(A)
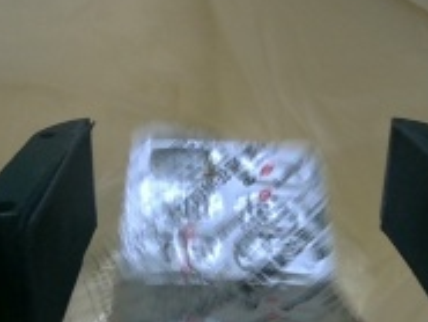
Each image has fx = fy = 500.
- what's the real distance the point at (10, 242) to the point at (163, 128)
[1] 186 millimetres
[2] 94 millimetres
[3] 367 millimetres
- 1
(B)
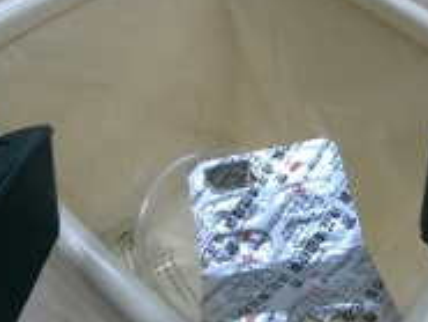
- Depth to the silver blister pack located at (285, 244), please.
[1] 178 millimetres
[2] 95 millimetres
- 1
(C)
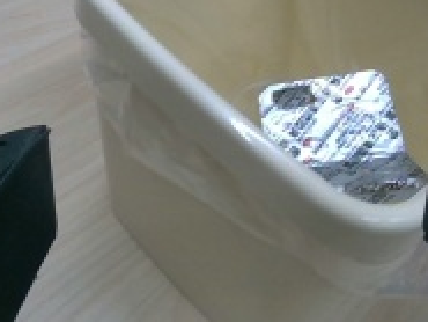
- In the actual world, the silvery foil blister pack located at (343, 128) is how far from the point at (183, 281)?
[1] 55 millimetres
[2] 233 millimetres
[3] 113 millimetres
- 3
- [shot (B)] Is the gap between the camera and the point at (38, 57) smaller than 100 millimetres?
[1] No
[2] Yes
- 1
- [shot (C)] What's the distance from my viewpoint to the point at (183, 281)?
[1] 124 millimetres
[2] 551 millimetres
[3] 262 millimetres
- 3
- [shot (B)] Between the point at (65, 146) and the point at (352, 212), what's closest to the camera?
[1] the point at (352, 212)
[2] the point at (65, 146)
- 1
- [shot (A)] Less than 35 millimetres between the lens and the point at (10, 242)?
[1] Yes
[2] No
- 2
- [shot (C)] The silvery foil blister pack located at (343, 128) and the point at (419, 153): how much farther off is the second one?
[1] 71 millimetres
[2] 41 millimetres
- 1
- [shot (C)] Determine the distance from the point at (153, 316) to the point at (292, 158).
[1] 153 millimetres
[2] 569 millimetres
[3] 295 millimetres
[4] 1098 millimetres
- 1
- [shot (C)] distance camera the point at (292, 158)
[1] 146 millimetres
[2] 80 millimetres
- 1
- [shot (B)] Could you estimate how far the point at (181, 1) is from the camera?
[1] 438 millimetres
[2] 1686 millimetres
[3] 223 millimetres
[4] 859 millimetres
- 3
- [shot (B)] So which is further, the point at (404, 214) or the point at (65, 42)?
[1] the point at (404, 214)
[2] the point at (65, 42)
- 1
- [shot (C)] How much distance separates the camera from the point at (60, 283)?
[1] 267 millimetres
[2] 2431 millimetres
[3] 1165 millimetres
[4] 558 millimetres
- 1
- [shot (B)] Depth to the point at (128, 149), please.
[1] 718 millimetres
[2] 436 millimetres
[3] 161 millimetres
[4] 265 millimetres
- 4
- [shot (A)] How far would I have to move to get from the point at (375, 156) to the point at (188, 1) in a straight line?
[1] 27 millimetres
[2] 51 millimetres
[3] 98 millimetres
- 3
